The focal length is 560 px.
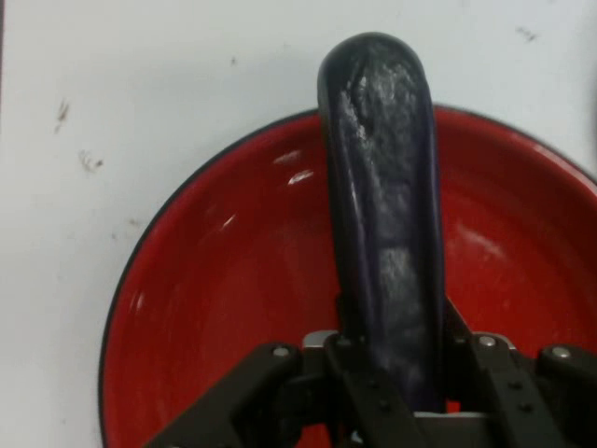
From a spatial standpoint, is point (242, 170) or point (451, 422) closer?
point (451, 422)

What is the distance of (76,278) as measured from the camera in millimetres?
302

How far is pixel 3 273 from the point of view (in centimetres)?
30.9

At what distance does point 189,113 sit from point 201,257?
85mm

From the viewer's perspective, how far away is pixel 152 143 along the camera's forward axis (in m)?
0.31

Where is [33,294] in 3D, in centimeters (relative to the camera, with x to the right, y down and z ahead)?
(-14.2, 3.8, 30.4)

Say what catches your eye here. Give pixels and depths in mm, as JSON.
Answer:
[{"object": "eggplant", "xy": [388, 216], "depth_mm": 162}, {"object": "red plate", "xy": [215, 308], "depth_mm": 281}]

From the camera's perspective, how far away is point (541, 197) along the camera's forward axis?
0.25 m

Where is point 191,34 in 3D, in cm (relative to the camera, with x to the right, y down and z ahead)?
(-6.1, -10.7, 32.2)

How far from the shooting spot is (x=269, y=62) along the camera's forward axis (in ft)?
1.02

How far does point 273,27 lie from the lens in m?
0.31

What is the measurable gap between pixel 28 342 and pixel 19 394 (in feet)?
0.09

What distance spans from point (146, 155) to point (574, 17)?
0.23 meters

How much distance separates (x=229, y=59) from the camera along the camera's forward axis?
12.41 inches

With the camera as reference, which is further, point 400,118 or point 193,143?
point 193,143

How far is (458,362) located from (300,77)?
7.83 inches

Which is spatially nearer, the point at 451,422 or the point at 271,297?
the point at 451,422

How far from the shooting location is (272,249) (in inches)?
11.20
